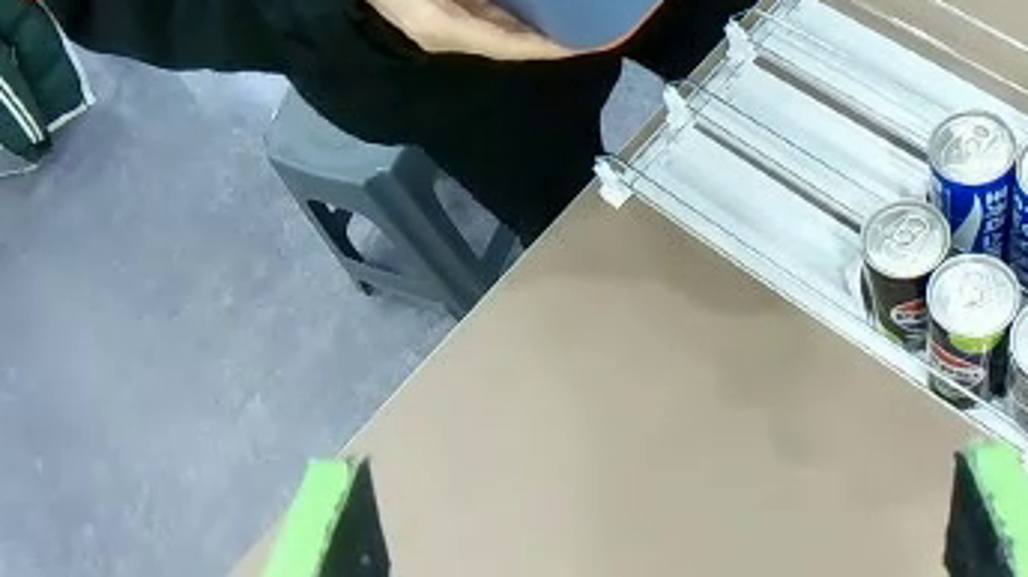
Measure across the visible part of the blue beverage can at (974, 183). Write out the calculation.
Real size ≈ 4.3 cm
Opposite edges: (936, 183), (1011, 183)
Apparent size = 1011 - 936 = 75 px
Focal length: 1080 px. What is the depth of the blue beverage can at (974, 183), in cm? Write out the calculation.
Distance from the camera = focal length × real size / apparent size = 1080 × 4.3 / 75 = 61.9 cm
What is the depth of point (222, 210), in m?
2.020
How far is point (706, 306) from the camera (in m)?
0.739
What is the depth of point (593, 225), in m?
0.792
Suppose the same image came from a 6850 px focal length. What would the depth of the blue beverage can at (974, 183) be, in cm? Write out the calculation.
Distance from the camera = focal length × real size / apparent size = 6850 × 4.3 / 75 = 392.7 cm
